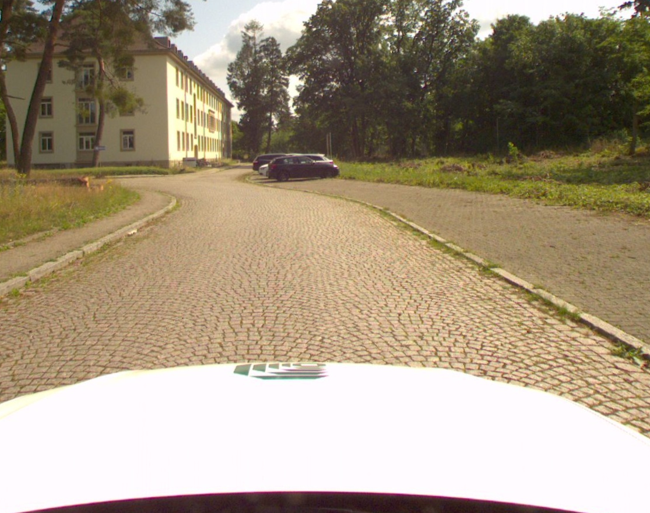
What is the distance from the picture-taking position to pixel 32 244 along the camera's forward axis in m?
9.56

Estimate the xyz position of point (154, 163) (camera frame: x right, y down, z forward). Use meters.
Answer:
(-17.36, -9.08, 54.97)

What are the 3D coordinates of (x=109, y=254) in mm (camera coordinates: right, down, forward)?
(-3557, -23, 9116)

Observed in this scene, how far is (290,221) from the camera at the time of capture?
503 inches

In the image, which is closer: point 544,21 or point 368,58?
point 544,21

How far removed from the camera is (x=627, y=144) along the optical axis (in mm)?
51278

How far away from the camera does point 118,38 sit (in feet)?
84.5

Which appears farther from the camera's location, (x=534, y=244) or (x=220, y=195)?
(x=220, y=195)

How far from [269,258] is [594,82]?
68.5 meters

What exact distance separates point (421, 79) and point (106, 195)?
62.7 meters

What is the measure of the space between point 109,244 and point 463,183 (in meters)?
15.8

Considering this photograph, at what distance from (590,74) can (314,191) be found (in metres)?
49.7

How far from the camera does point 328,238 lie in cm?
1036

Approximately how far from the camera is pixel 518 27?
72924 mm

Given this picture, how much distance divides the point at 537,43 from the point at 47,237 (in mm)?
64427

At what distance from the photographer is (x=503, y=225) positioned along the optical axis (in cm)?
1179

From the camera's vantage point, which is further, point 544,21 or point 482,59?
point 482,59

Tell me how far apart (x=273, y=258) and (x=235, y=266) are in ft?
2.53

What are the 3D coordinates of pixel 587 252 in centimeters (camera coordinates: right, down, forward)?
(378, -12, 880)

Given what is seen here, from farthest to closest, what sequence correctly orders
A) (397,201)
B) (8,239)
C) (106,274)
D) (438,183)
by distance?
(438,183) > (397,201) > (8,239) > (106,274)

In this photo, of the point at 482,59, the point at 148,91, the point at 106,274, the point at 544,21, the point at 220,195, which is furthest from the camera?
the point at 482,59

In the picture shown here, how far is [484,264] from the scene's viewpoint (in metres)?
8.11

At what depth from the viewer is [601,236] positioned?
10.2 metres
